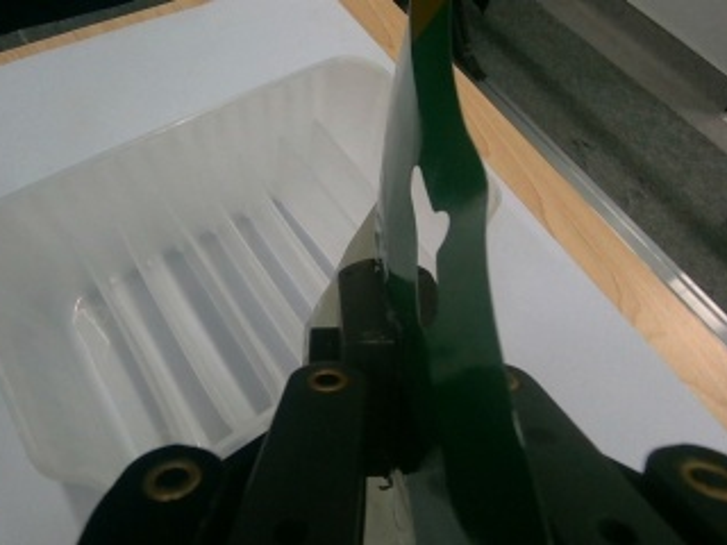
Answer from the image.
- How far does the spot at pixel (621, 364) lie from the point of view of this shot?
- Around 12.5 in
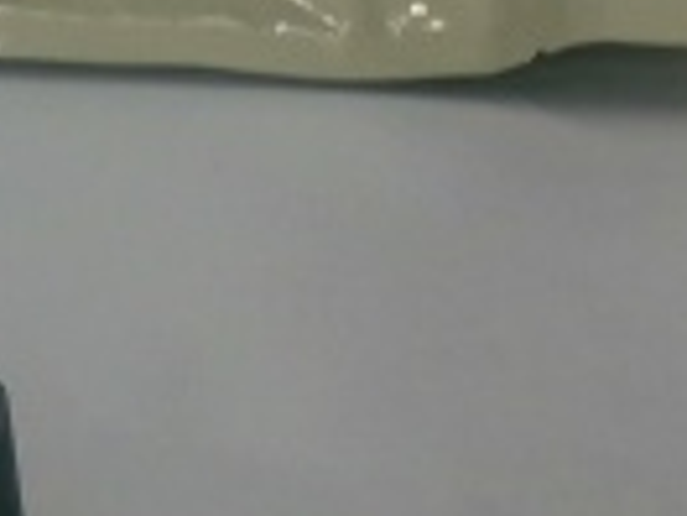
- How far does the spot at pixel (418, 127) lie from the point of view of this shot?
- Around 6.9 in
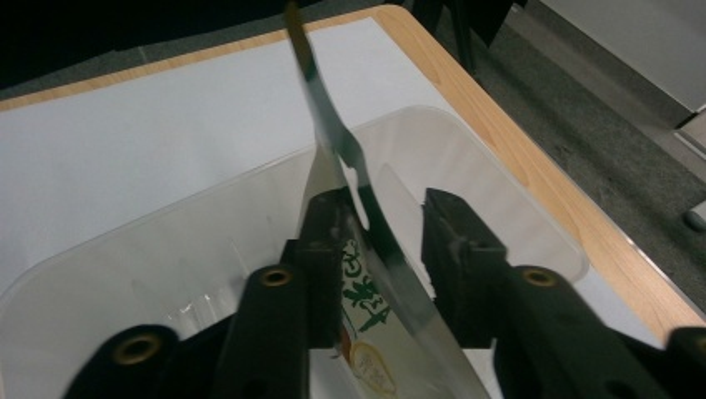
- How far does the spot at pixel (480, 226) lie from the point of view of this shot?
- Around 3.2 in
